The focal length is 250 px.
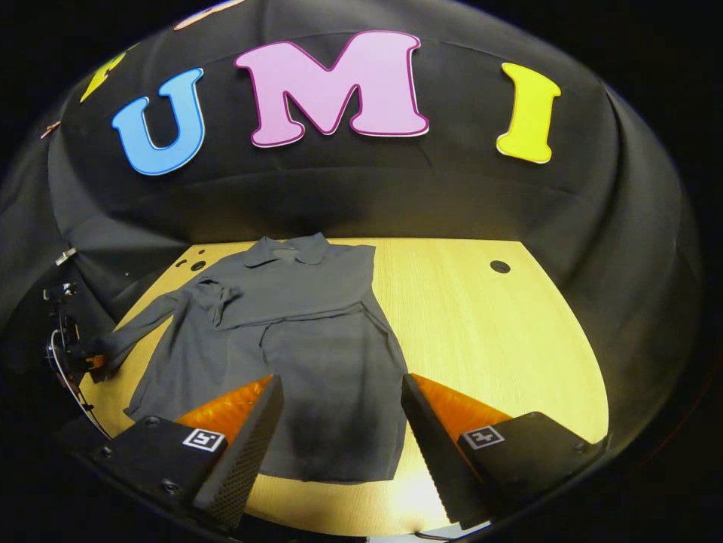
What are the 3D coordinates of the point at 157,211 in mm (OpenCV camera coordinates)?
(-647, -228, 549)

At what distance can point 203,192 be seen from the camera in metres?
0.515

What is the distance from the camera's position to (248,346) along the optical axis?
36.1 centimetres

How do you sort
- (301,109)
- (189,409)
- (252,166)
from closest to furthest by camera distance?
(189,409) → (301,109) → (252,166)

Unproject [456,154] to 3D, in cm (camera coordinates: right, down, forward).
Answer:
(20.8, -28.1, 43.1)

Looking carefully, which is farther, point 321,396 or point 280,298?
point 280,298

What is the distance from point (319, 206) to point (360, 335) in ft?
1.220

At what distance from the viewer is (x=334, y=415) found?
0.268 m

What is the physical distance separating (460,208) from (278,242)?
1.646 feet

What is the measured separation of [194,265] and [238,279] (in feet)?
0.848

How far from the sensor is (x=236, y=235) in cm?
67.2

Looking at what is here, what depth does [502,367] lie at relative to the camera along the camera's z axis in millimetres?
318

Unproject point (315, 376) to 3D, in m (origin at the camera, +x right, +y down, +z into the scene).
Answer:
(-0.067, 0.178, 0.325)

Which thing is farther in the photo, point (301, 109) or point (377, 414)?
point (301, 109)

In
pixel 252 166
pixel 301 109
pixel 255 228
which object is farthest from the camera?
pixel 255 228

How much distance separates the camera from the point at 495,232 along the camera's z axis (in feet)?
2.029

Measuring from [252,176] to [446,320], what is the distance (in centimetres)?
54.9

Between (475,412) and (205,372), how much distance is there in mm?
403

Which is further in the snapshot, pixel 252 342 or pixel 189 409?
pixel 252 342

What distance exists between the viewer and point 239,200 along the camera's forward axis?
0.551 m

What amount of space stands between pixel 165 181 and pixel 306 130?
43.5cm

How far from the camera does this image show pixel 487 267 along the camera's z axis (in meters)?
0.546

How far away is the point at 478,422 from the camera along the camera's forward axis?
7.8cm
